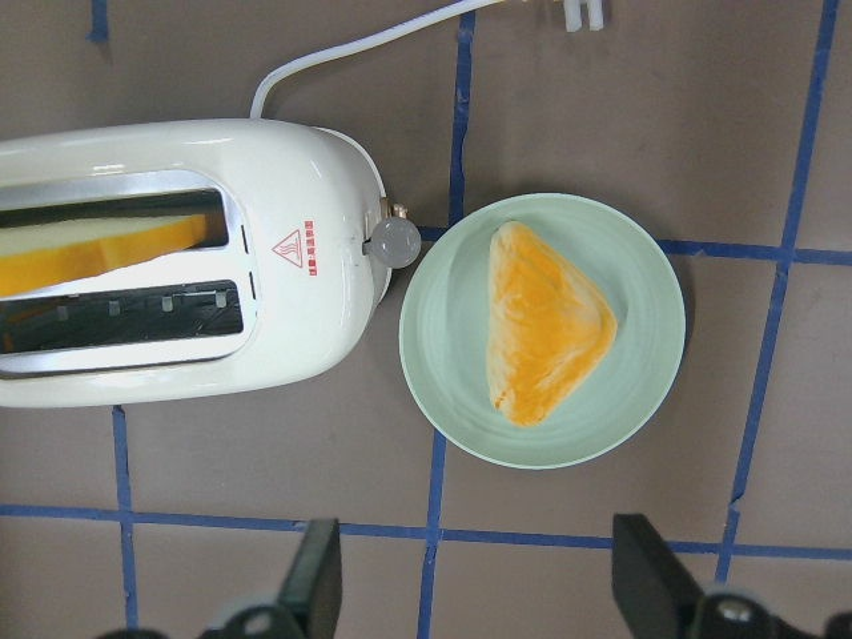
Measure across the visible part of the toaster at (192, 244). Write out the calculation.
Actual size ≈ 12.9 cm
Endpoints: (187, 121), (200, 395)
Size in pixels = √((200 - 187)² + (395 - 121)²) = 274 px
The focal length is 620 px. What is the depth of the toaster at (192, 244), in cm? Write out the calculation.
Distance from the camera = focal length · actual size / size in pixels = 620 · 12.9 / 274 = 29.2 cm
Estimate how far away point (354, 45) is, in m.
0.407
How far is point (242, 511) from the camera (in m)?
0.491
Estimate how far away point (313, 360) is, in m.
0.302
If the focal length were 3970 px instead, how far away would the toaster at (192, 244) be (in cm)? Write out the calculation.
Distance from the camera = focal length · actual size / size in pixels = 3970 · 12.9 / 274 = 186.9 cm
